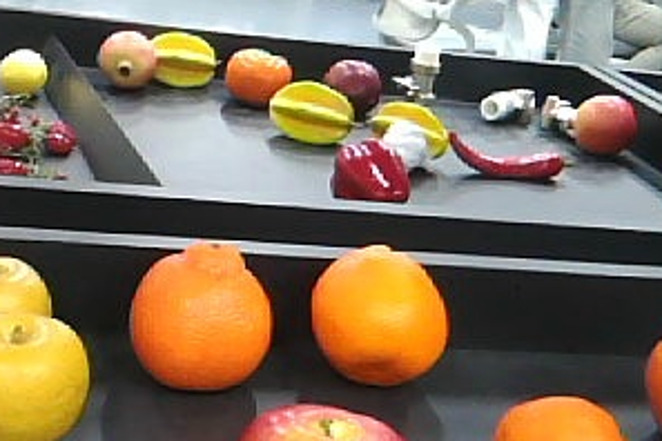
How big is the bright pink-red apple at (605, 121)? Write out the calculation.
Actual size ≈ 7.5 cm
Edges: (605, 96), (605, 154)
Size in pixels = 154 - 96 = 58 px
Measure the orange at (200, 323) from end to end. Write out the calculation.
Actual size ≈ 9.6 cm
Edges: (200, 243), (200, 390)
Size in pixels = 390 - 243 = 147 px
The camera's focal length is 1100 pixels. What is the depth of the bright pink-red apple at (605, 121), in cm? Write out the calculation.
Distance from the camera = focal length * actual size / size in pixels = 1100 * 7.5 / 58 = 142.2 cm
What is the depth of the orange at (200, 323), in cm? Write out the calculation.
Distance from the camera = focal length * actual size / size in pixels = 1100 * 9.6 / 147 = 71.8 cm
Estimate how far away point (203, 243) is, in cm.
72.9
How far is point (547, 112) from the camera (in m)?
1.52
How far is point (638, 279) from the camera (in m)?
0.86
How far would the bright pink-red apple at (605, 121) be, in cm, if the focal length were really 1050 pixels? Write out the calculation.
Distance from the camera = focal length * actual size / size in pixels = 1050 * 7.5 / 58 = 135.8 cm
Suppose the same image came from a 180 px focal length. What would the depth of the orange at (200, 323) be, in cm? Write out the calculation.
Distance from the camera = focal length * actual size / size in pixels = 180 * 9.6 / 147 = 11.8 cm
